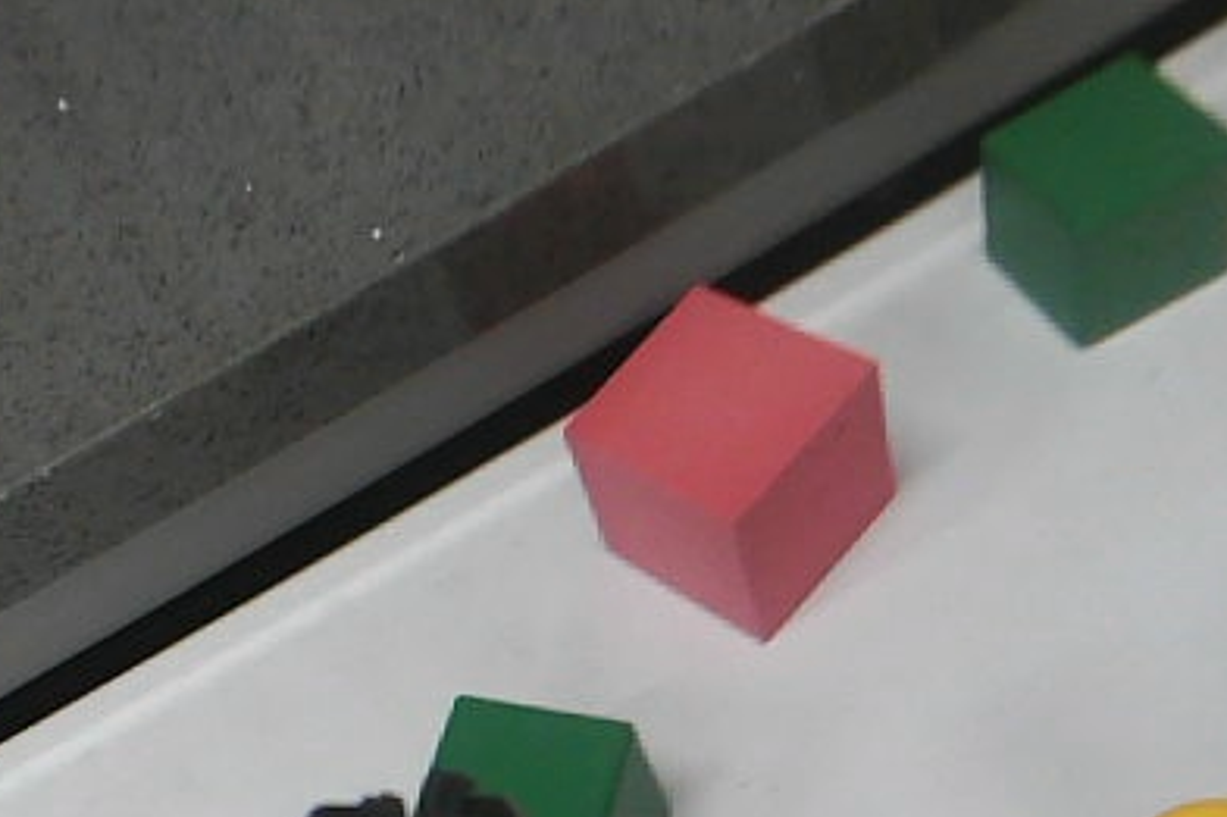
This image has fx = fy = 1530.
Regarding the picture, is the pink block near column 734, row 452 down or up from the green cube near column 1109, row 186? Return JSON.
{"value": "down"}

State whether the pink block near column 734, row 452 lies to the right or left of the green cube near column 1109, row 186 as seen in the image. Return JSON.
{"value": "left"}

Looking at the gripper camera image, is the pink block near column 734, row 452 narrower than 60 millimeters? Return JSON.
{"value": false}

